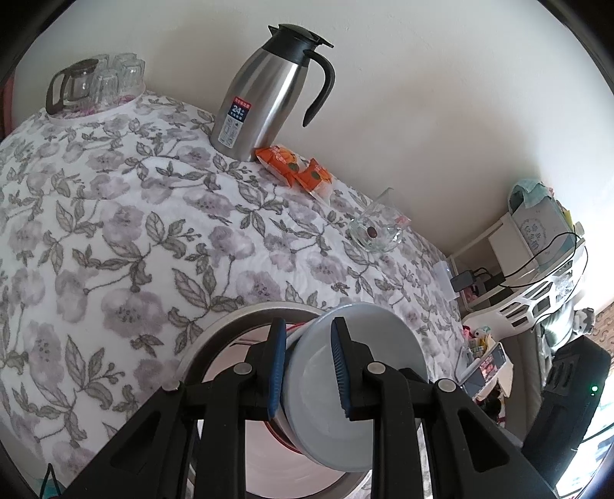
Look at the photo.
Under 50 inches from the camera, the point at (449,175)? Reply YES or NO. YES
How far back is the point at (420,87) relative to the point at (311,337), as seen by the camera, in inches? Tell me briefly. 9.5 inches farther.
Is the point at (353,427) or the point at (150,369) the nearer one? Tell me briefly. The closer one is the point at (353,427).
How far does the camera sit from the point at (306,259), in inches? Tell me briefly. Its depth is about 14.5 inches.
